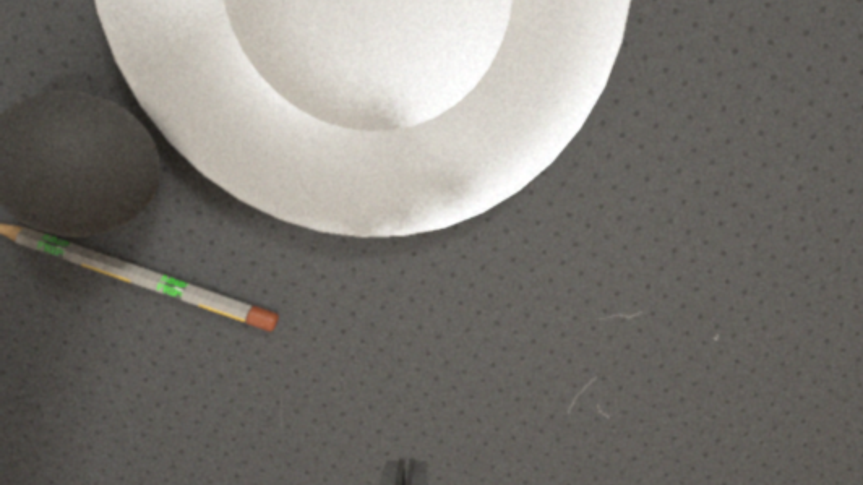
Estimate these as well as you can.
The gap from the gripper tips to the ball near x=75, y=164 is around 15.8 cm.
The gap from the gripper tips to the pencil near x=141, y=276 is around 18.4 cm.
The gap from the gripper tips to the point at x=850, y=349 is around 25.7 cm.
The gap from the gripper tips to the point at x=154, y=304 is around 19.1 cm.
